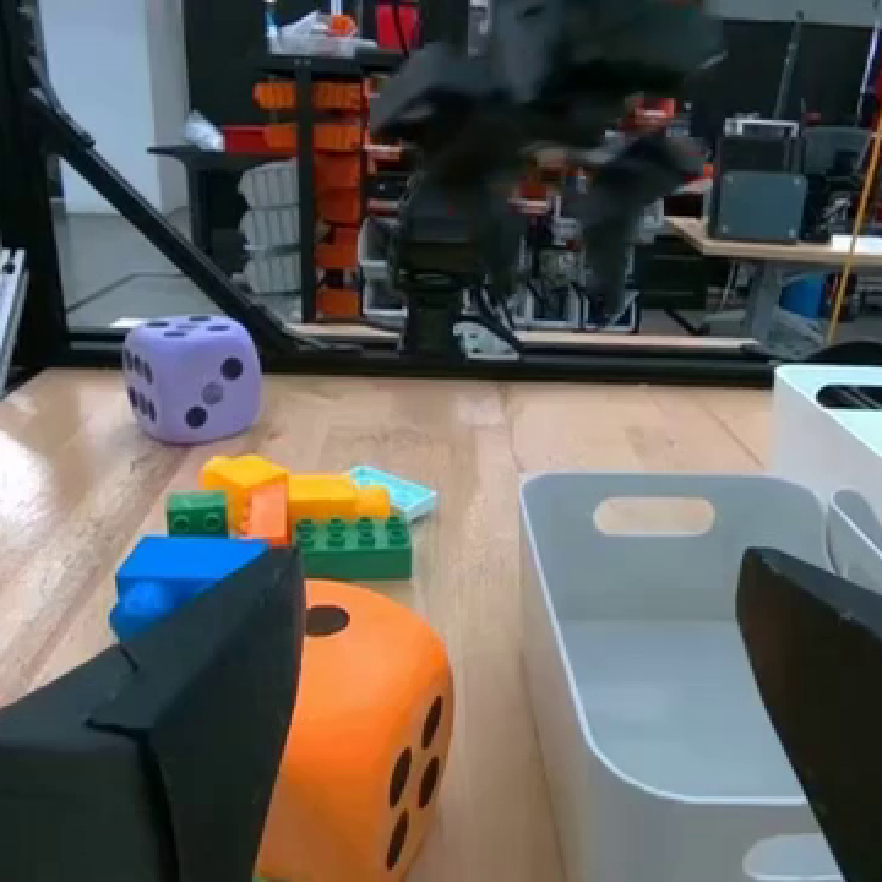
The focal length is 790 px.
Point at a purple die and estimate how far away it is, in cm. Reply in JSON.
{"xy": [189, 354], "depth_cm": 54.8}
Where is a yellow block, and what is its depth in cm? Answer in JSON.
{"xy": [243, 474], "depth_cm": 44.7}
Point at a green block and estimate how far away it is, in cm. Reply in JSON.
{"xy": [354, 550], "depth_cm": 41.8}
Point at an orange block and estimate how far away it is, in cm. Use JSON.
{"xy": [363, 763], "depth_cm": 21.5}
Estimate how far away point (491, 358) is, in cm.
73.8
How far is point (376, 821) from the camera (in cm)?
22.0
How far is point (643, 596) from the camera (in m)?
0.384
